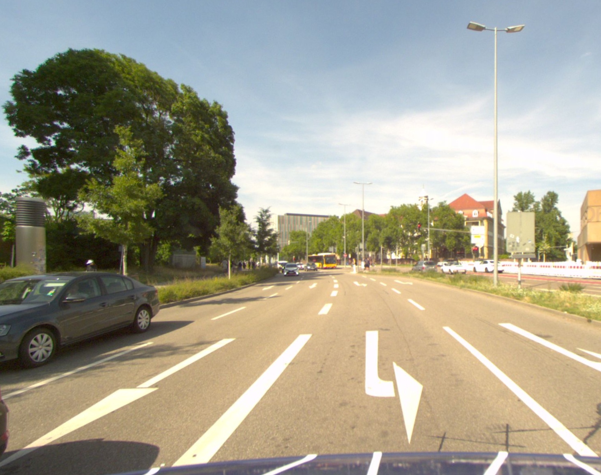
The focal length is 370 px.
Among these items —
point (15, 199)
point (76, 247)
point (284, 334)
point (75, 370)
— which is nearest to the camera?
point (75, 370)

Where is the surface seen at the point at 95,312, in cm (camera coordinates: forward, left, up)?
(790, 371, -145)

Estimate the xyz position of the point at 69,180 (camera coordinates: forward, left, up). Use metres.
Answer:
(38.07, 19.42, 4.74)

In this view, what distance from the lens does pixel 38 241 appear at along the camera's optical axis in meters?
18.9

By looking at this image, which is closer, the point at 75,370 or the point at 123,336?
the point at 75,370

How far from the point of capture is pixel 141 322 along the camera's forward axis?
30.6 ft

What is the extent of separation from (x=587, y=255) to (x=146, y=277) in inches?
1549

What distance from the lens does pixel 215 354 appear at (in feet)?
23.8

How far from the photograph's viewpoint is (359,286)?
23340 millimetres

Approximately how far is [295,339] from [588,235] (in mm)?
33259

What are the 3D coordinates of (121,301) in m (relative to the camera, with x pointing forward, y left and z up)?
(8.81, 3.65, -1.41)

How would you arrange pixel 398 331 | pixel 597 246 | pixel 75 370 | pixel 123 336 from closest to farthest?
1. pixel 75 370
2. pixel 398 331
3. pixel 123 336
4. pixel 597 246

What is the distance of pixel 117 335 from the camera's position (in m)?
8.52

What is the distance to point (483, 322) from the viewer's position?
8.52 meters

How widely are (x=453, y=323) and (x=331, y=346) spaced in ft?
11.8

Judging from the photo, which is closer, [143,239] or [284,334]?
[284,334]

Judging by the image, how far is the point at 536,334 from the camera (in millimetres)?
6798

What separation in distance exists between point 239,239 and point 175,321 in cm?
1289

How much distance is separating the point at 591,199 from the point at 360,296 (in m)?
26.8

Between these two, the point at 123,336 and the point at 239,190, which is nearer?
the point at 123,336

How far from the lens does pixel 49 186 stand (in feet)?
127

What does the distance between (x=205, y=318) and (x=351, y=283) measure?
15137 mm

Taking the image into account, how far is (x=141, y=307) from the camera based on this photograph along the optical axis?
30.9 feet
